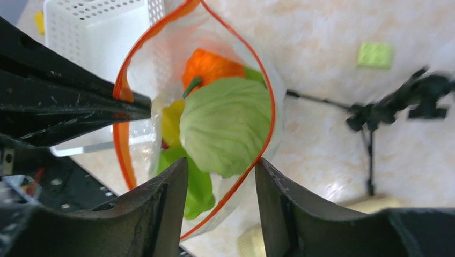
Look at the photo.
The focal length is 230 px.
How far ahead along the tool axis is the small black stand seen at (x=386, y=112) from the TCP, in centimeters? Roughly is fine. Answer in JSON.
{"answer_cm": 7}
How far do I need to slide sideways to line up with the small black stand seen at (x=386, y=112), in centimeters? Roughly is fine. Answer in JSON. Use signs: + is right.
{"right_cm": 15}
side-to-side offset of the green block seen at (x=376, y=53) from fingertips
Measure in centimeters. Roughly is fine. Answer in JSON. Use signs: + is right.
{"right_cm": 22}
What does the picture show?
It shows a gripper's black fingers at an orange-rimmed, see-through container holding green, orange and yellow items that look like vegetables.
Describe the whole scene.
A translucent container with an orange rim holds green, orange and yellow vegetable-like items, with black gripper fingers at the left and bottom of the view. It is on a pale tabletop, with part of a white container at the upper left. To the right are a small green block and a blurry black stand-like object with thin legs.
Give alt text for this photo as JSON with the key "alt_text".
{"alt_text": "Black gripper fingers around an orange-rimmed translucent container of colourful vegetable-shaped items on a pale surface"}
